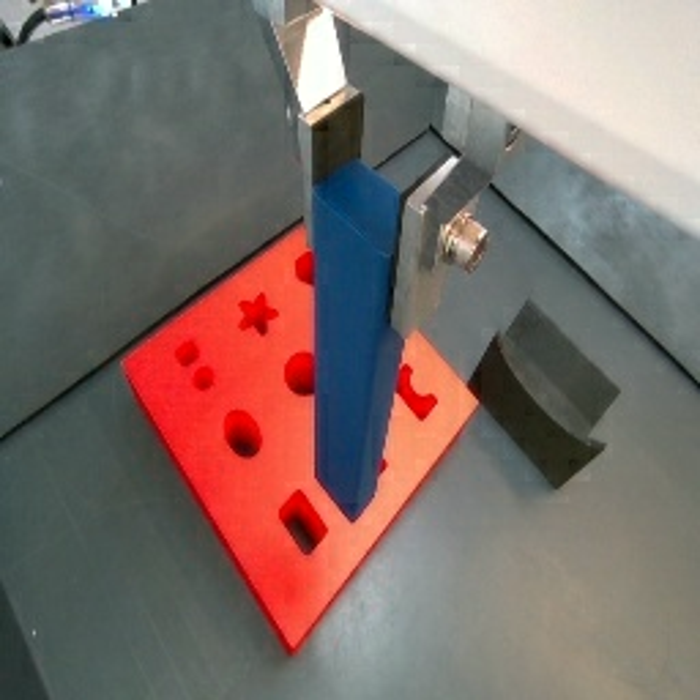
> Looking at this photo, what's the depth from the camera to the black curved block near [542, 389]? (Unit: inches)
about 18.5 inches
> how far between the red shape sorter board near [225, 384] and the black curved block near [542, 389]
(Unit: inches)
about 13.3 inches
